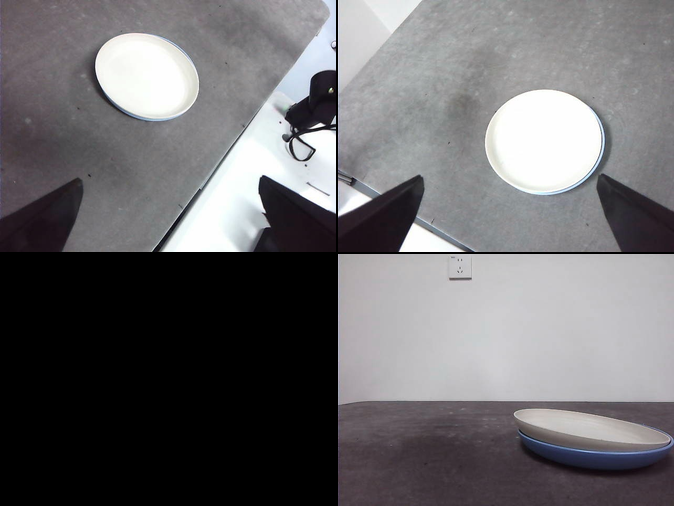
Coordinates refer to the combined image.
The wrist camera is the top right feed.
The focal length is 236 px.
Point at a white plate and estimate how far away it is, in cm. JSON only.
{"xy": [542, 139], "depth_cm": 44.4}
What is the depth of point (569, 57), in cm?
53.3
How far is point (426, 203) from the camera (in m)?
0.45
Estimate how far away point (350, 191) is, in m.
0.52
